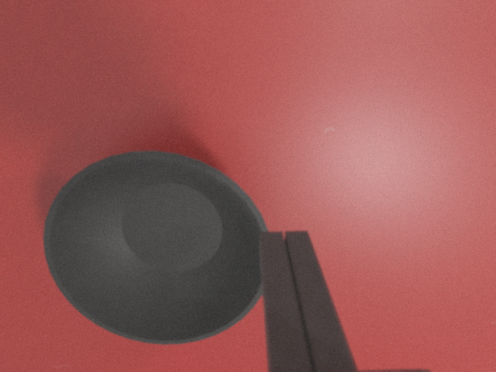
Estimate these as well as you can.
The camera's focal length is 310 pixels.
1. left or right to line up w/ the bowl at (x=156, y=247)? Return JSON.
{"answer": "left"}
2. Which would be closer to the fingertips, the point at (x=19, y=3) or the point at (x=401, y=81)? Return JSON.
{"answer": "point at (x=401, y=81)"}
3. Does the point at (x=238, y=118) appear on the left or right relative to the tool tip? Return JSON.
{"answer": "left"}
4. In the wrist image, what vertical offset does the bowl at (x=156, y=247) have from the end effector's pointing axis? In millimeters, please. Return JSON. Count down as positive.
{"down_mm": 49}
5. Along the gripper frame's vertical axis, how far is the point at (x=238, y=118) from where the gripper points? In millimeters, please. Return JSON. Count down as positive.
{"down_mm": -26}
